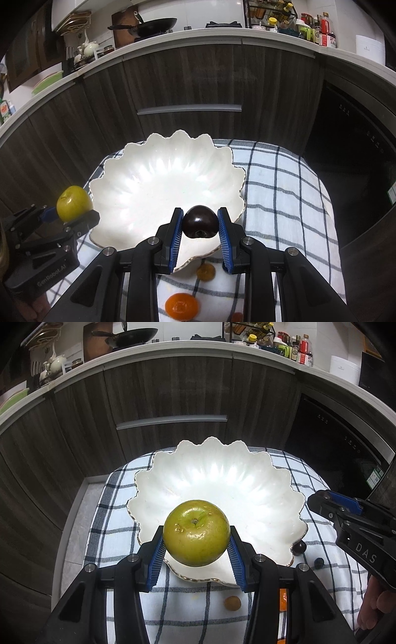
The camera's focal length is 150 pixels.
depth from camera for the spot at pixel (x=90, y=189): 23.6cm.
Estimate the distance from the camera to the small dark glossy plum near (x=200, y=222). 10.0cm.
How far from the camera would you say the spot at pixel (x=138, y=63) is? 57.8cm.
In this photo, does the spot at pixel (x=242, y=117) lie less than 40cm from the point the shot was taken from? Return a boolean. False
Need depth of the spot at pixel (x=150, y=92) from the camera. 70.1cm.
